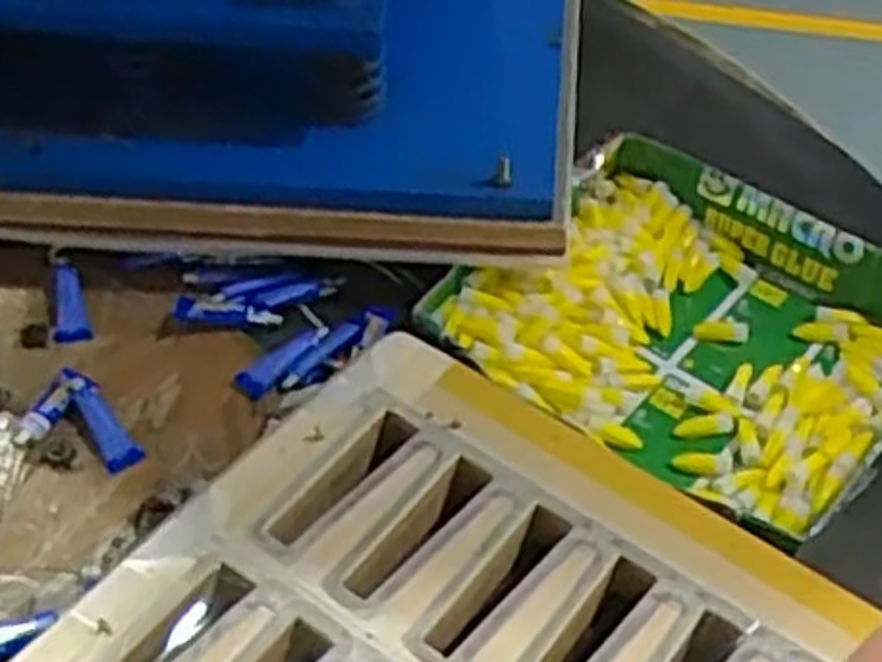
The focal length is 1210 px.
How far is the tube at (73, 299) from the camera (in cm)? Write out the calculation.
Edges: (65, 256), (64, 344)
Physical size ≈ 5.2 cm
Size in pixels = √((65 − 64)² + (344 − 256)²) = 88 px
Depth = focal length × physical size ÷ size in pixels = 1210 × 5.2 ÷ 88 = 71.5 cm
